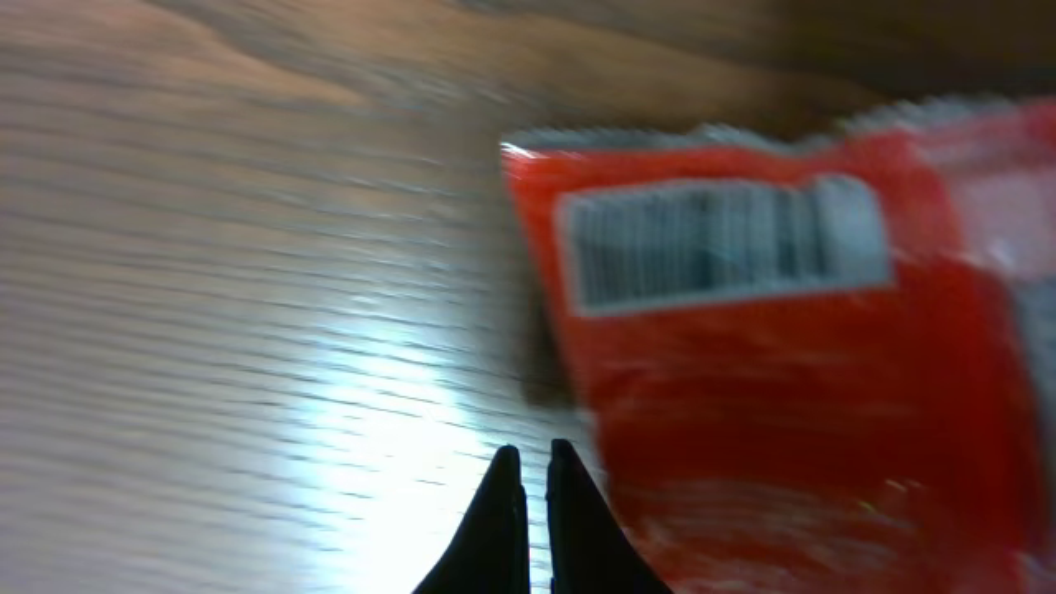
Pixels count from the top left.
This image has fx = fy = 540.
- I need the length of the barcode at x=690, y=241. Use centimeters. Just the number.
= 5.3
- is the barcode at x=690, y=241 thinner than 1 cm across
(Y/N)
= N
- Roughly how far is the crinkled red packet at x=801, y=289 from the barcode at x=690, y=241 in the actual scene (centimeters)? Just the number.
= 2.0
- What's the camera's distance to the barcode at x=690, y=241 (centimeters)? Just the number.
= 9.0
